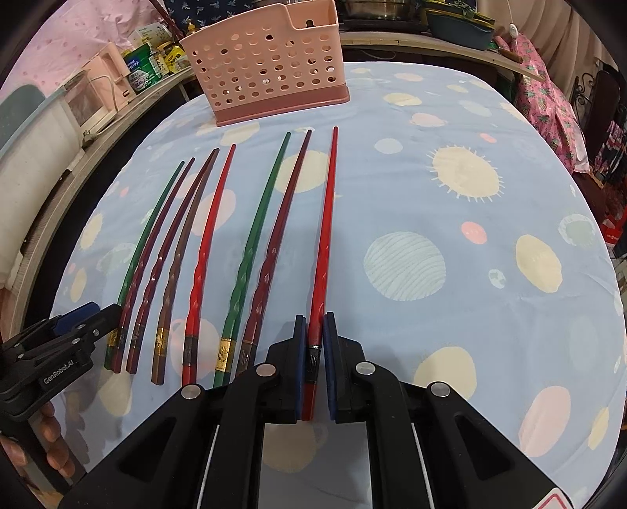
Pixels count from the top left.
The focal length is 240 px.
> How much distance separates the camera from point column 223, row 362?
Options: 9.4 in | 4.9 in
4.9 in
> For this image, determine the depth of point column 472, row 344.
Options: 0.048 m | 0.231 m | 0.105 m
0.105 m
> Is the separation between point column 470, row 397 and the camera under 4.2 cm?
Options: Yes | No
No
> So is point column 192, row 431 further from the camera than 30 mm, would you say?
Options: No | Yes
Yes
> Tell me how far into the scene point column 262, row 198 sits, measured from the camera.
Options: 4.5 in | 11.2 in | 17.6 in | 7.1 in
7.1 in
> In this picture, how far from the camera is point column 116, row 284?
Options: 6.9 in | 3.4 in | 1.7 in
6.9 in
